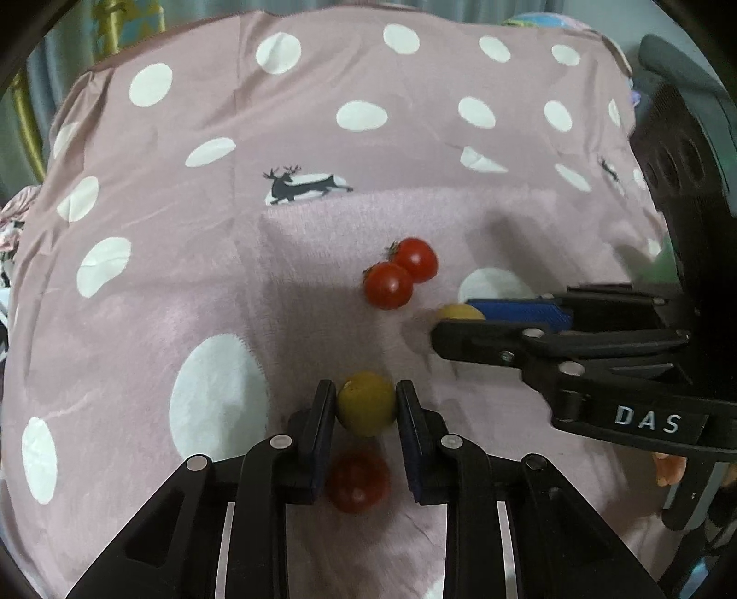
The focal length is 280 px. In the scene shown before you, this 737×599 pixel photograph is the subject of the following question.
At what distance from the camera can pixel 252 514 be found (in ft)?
0.160

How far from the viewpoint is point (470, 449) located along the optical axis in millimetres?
72

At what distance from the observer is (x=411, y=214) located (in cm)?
18.9

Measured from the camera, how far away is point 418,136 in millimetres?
295

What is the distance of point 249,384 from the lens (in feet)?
0.371

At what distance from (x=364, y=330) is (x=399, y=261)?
4.8 centimetres

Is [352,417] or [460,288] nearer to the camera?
[352,417]

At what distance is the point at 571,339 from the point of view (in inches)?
2.82

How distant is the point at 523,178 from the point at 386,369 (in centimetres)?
28.7

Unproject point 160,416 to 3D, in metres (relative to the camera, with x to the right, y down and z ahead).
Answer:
(-0.111, 0.055, 0.117)

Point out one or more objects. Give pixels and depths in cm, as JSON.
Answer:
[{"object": "pink towel", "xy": [323, 258], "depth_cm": 17.2}, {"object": "red cherry tomato", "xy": [357, 482], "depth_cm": 10.2}, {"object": "yellow cherry tomato", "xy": [366, 404], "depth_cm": 10.5}]

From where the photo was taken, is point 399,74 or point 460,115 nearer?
point 399,74

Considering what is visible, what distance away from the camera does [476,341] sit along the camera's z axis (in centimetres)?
10.3

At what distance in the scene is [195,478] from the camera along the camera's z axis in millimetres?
57

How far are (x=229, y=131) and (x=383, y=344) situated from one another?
13.83 inches

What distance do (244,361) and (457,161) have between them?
27.9cm

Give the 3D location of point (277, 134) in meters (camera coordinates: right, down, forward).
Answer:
(-0.111, -0.225, 0.291)

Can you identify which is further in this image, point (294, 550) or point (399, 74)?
point (399, 74)
